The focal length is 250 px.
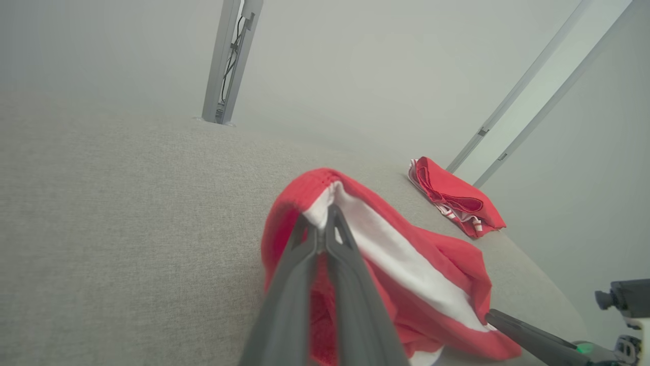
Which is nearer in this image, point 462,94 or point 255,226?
point 255,226

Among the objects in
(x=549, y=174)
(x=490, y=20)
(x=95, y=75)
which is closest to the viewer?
(x=95, y=75)

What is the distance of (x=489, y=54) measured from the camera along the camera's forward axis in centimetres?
83.2

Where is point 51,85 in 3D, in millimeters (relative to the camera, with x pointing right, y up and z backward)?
(-542, 216, -458)

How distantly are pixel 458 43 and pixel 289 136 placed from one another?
1.985 ft

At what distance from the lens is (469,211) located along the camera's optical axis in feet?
1.42

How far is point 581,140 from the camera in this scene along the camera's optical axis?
82.3 centimetres

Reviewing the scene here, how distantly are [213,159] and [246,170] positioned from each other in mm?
38

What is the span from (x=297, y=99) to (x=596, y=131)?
0.99 meters

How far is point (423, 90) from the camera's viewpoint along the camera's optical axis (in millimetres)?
834

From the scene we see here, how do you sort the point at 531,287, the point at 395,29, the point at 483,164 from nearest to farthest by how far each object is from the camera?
the point at 531,287
the point at 395,29
the point at 483,164

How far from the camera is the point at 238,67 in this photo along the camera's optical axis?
591 millimetres

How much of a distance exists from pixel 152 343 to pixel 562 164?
120.6 cm

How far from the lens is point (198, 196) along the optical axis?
0.23 meters

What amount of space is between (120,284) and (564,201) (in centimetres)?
119.5

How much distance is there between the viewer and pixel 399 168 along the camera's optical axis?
0.56m

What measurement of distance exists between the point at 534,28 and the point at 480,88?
25.0cm

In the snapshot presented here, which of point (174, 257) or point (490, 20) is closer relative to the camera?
point (174, 257)

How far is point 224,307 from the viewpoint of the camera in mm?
165

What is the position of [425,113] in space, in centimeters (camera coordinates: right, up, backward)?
(36.2, 29.7, -90.2)

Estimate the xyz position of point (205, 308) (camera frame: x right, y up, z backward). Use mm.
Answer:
(-77, -74, -159)

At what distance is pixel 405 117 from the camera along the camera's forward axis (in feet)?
2.90

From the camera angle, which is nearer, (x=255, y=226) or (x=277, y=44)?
(x=255, y=226)
